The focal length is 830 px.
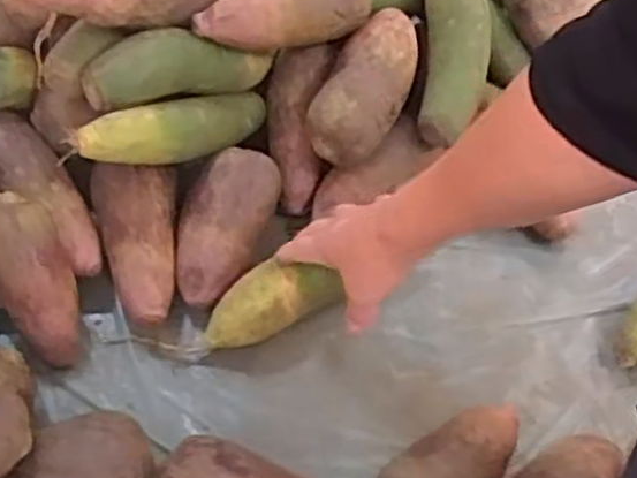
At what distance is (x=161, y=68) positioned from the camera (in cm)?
68.2

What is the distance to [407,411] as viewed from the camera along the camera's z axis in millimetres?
688

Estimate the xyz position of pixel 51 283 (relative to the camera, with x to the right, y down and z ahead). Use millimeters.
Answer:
(-211, 36, 646)

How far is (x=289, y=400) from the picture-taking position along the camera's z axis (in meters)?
0.680

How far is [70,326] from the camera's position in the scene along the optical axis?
67.1 centimetres

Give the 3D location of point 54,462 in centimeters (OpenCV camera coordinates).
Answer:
(-18.0, 15.3, 56.0)

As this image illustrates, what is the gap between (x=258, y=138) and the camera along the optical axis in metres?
0.759

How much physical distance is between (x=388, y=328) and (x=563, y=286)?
0.166 m

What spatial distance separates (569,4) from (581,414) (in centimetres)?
35.4

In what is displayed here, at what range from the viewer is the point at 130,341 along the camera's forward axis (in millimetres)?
697

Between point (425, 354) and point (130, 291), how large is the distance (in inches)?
10.02

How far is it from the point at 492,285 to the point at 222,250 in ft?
0.797

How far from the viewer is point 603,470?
1.999 feet

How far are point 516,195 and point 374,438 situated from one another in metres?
0.286

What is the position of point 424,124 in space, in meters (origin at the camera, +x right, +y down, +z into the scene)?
(0.095, -0.103, 0.759)

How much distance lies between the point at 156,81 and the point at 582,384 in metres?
0.434

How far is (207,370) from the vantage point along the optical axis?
688mm

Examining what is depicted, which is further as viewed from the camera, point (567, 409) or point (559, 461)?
point (567, 409)

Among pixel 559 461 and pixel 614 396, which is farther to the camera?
pixel 614 396

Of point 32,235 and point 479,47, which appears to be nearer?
point 32,235

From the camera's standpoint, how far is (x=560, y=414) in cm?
69.2
